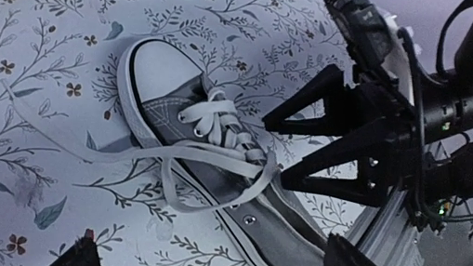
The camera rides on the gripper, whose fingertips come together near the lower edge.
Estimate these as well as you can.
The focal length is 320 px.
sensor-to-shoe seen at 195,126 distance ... 24 cm
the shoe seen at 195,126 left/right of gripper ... Left
